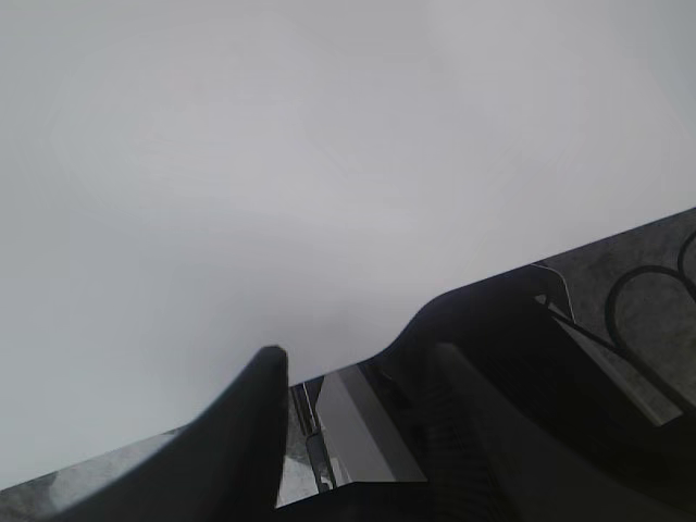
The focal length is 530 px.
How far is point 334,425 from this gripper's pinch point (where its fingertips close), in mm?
826

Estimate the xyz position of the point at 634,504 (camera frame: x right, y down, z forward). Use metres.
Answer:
(0.034, 0.031, 0.064)

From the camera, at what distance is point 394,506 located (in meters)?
0.359

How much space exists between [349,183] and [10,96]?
0.190 m

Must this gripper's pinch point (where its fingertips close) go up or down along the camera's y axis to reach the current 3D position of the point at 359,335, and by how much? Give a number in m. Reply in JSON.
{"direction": "down", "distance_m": 0.025}

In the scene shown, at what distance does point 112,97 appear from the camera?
298mm

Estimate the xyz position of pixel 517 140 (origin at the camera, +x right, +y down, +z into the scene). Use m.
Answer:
(0.106, -0.065, 0.339)

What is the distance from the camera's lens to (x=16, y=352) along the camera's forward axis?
299 mm

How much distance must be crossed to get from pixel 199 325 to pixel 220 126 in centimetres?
11.6

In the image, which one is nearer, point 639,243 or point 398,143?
point 398,143

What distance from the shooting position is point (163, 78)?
0.302m

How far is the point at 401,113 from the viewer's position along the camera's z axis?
325mm

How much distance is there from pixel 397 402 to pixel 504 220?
47.0 cm

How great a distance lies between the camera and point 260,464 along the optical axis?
3.60 inches

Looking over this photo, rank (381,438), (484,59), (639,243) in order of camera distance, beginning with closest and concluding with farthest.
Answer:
(484,59) < (381,438) < (639,243)

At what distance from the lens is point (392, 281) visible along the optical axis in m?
0.332

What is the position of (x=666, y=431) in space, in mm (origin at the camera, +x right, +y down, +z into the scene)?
(335, 198, 570)

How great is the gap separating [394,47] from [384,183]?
0.265 ft

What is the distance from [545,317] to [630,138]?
0.479 metres

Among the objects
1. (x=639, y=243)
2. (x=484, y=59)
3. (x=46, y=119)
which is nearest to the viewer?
(x=46, y=119)

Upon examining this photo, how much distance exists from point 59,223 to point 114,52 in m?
0.099

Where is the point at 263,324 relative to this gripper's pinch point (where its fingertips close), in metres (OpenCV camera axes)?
(-0.053, 0.017, 0.199)

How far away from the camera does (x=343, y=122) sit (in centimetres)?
32.0

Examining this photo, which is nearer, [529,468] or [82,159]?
[529,468]

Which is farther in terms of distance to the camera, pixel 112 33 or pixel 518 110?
pixel 518 110

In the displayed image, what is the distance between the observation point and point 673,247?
127.3 cm

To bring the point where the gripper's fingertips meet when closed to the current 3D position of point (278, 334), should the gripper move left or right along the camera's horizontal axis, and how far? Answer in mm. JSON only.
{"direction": "left", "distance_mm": 44}
